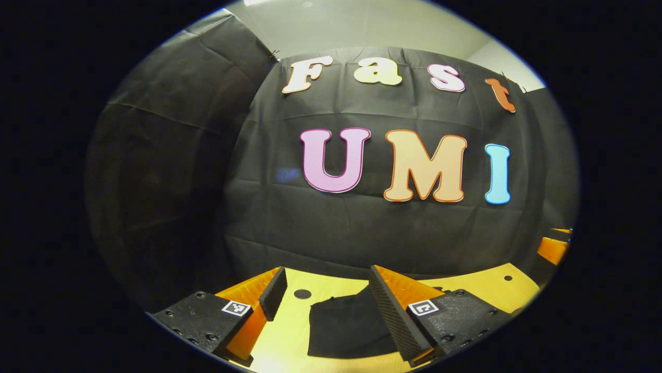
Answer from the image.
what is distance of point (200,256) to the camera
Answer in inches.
19.3
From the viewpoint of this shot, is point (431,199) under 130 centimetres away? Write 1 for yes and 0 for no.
1
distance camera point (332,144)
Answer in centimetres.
64.8
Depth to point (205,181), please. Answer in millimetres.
543
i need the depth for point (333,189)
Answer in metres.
0.643
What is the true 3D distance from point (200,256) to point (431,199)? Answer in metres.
0.982
